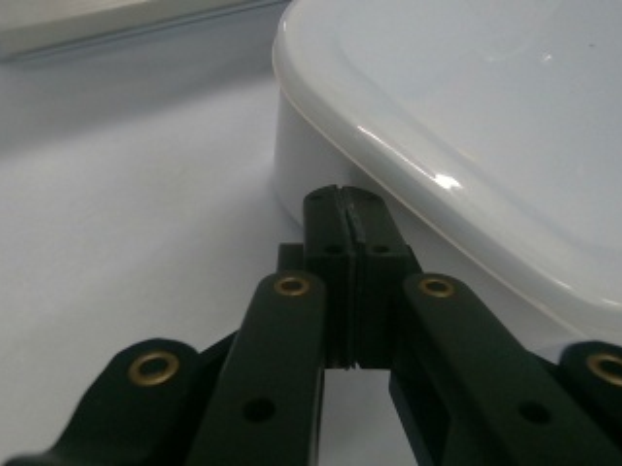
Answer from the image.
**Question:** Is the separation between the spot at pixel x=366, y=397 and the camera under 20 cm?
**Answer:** yes

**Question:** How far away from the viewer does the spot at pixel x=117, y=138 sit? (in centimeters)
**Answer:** About 15.2 cm.

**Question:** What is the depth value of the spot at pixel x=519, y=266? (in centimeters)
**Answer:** About 9.8 cm.

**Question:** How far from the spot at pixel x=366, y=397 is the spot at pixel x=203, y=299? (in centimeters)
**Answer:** That's roughly 5.6 cm.

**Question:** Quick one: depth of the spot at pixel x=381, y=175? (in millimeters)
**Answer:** It's about 104 mm away.

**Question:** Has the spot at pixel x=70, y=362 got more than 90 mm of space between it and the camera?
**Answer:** yes

